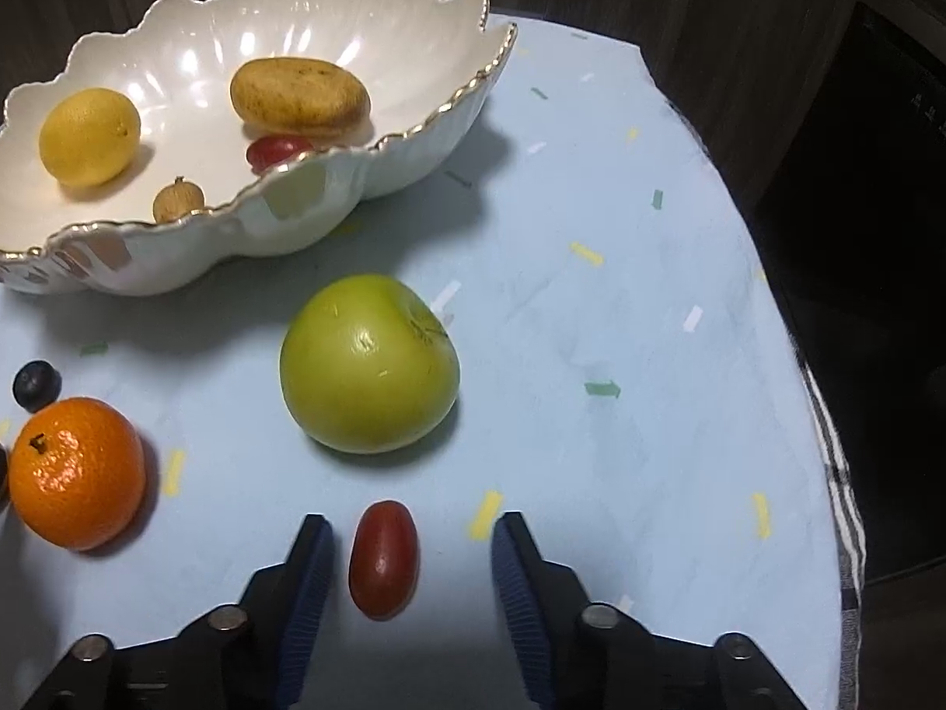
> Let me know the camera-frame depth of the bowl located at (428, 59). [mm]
The depth is 202 mm.
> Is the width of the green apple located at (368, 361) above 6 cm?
No
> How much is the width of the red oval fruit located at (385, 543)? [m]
roughly 0.017 m
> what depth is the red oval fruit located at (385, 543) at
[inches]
The camera is 4.6 in from the red oval fruit located at (385, 543).
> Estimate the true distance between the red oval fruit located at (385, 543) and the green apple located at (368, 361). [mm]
Somewhere around 46 mm.
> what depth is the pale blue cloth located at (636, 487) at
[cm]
Its depth is about 13.4 cm.
